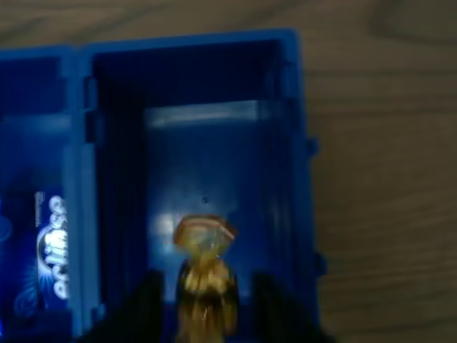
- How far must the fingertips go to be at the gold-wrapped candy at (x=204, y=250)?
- 1.7 cm
